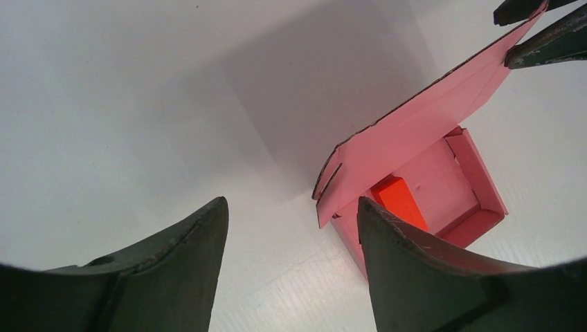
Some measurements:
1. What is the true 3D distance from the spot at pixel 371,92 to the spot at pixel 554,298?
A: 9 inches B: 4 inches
A
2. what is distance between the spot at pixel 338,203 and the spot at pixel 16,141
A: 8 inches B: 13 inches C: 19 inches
A
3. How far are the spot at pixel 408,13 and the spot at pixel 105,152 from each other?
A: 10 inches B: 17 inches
A
